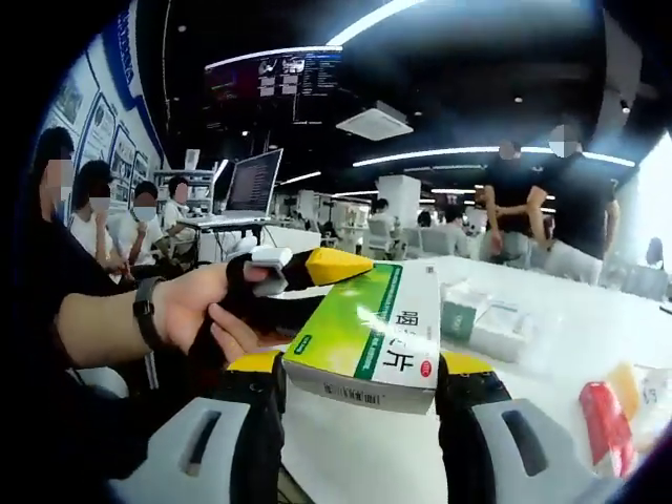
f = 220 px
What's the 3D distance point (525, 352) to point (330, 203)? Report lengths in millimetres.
Around 4964 millimetres, point to point.

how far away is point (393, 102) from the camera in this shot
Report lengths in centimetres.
The camera is 264.7 centimetres from point (393, 102).

